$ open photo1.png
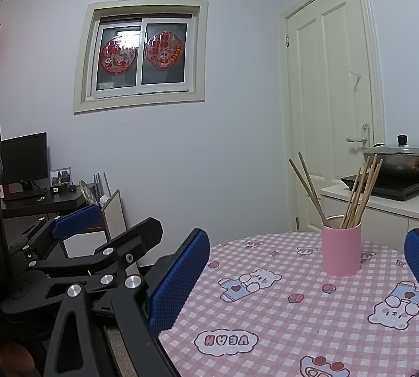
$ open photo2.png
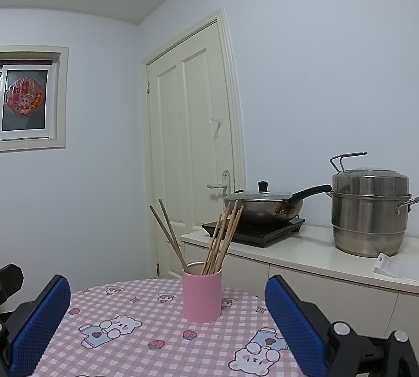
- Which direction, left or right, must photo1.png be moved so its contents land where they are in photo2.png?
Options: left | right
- left
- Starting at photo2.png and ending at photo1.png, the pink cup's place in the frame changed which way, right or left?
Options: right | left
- right
